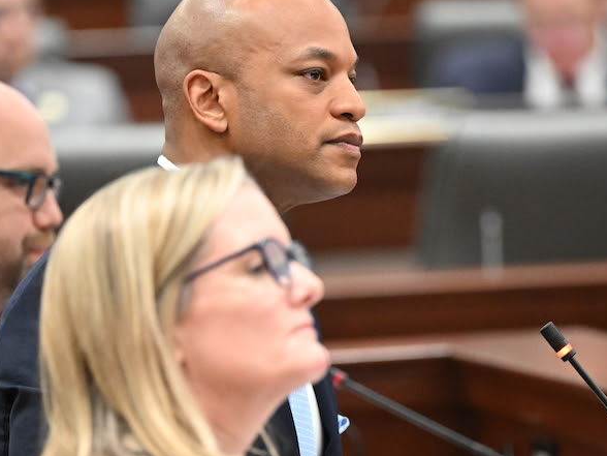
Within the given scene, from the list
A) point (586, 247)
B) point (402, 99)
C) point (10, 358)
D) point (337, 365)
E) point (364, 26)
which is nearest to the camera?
point (10, 358)

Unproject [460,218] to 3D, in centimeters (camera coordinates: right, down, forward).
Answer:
(36, -2, 895)

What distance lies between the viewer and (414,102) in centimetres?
1135

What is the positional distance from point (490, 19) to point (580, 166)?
3.75 meters

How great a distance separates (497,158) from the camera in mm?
8942

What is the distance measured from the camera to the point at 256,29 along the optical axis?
4.73 meters

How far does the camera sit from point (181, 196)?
3230 millimetres

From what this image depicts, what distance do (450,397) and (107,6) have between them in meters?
8.19

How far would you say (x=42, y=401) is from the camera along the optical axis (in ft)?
11.7

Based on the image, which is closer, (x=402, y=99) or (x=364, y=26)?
(x=402, y=99)

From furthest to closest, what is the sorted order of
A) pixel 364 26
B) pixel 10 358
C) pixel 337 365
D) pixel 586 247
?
pixel 364 26 → pixel 586 247 → pixel 337 365 → pixel 10 358

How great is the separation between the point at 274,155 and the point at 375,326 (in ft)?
9.80

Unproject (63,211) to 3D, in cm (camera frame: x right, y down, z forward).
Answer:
(-53, -4, 853)

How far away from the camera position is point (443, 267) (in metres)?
8.94

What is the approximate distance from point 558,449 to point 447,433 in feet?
1.54

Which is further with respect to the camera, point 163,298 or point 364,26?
point 364,26

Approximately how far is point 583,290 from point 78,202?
4.27 ft

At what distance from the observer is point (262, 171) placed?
186 inches

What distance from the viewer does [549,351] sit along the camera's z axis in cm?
663

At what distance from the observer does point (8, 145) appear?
225 inches

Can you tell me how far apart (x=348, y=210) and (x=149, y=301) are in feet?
24.2

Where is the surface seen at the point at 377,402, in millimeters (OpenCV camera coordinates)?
(113, 268, 5961)

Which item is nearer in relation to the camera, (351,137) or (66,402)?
(66,402)
